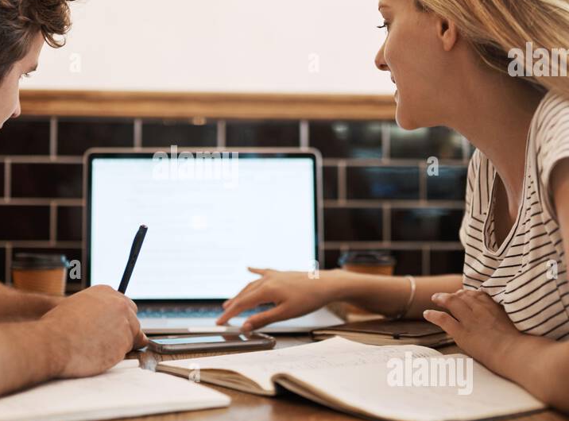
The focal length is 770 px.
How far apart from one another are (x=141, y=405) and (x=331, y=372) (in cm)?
22

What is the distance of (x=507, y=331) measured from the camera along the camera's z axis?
85 centimetres

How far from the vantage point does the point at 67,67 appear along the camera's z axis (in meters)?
1.64

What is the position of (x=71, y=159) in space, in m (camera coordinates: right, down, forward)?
(-0.47, -0.11, 1.65)

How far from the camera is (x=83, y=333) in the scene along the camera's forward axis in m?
0.77

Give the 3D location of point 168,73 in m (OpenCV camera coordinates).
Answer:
(-0.26, -0.30, 1.68)

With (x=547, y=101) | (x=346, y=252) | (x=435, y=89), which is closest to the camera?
(x=547, y=101)

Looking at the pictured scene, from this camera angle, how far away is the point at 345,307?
4.73 feet

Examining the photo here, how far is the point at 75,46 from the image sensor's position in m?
1.64

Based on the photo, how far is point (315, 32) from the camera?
1.74 m

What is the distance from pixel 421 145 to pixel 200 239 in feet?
1.90

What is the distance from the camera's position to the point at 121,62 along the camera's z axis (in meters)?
1.66

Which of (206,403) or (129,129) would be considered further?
(129,129)

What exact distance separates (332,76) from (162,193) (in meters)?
0.49

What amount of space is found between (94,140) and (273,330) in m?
0.69

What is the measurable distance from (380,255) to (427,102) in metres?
0.54

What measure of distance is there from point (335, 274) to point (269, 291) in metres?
0.13

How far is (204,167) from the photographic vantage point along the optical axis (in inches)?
63.0

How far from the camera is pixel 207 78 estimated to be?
169 centimetres

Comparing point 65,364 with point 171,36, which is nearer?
point 65,364

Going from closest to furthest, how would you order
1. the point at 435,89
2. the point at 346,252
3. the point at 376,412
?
the point at 376,412 < the point at 435,89 < the point at 346,252

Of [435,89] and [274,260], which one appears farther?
[274,260]

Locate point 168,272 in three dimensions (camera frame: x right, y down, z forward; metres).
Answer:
(-0.23, 0.13, 1.54)
